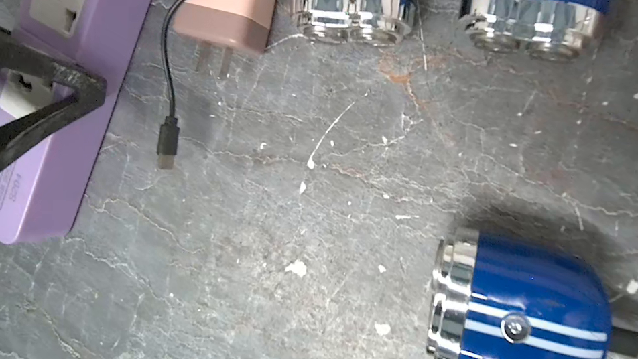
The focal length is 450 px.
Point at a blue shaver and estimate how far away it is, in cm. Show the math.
Pixel: (520, 323)
Edges: (432, 294), (609, 339)
Size in pixels = sqrt((609 - 432)^2 + (339 - 294)^2) = 183 px
True size ≈ 6.8 cm
Depth = focal length * true size / size in pixels = 450 * 6.8 / 183 = 16.7 cm
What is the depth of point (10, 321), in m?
0.28
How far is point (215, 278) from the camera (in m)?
0.24
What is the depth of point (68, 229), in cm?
26.7
